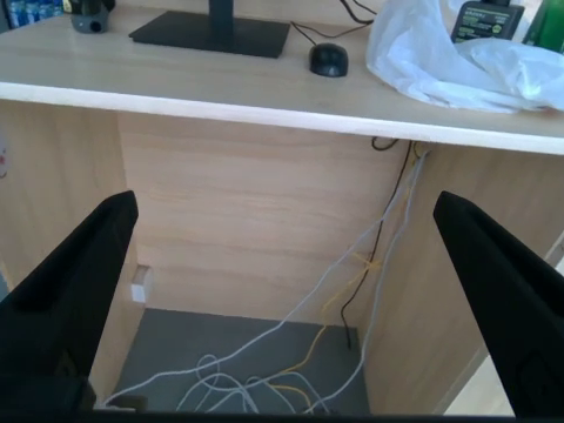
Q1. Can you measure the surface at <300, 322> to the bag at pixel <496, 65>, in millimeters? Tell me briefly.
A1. I'd say 1000 mm.

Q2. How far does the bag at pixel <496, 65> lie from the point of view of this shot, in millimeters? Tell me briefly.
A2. 408 mm.

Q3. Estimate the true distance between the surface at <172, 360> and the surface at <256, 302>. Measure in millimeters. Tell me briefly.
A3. Best guess: 309 mm.

